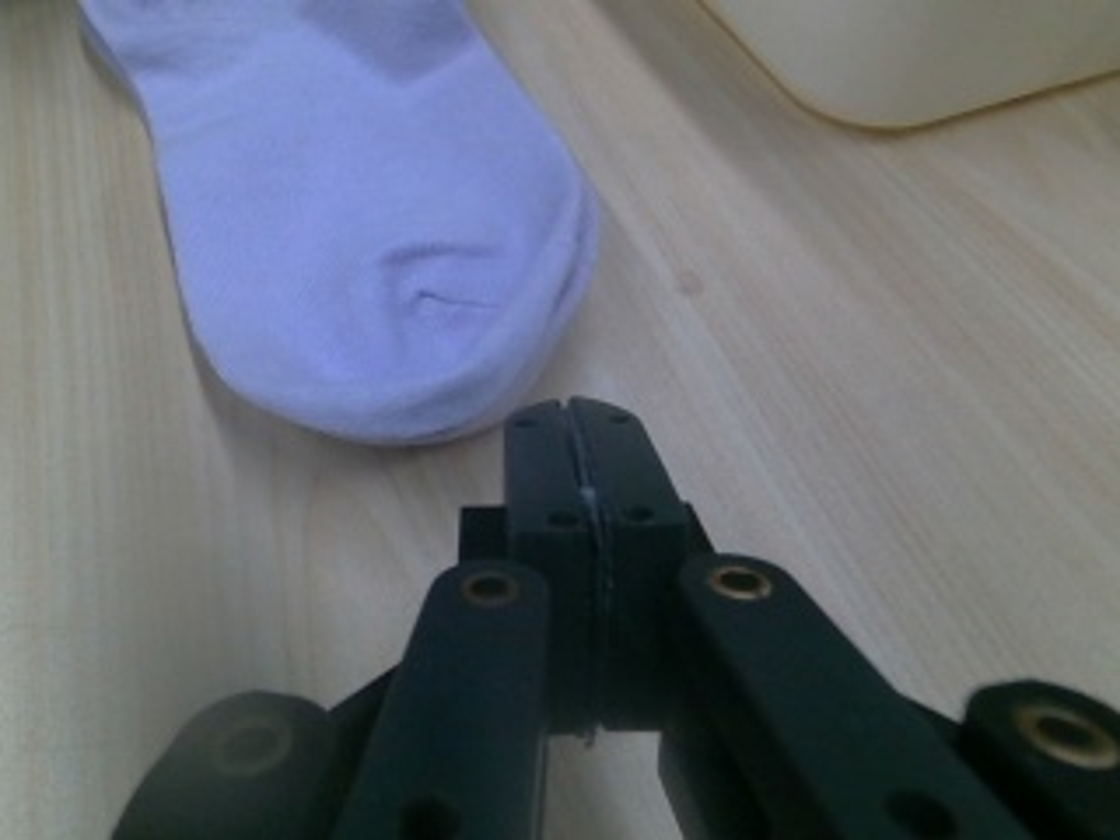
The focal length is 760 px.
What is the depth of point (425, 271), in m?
0.145
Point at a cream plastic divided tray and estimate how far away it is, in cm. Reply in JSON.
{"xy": [890, 61], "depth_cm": 16.2}
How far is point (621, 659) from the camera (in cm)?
7.2
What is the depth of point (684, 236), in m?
0.161
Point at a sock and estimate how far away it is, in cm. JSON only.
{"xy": [379, 197], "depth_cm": 15.7}
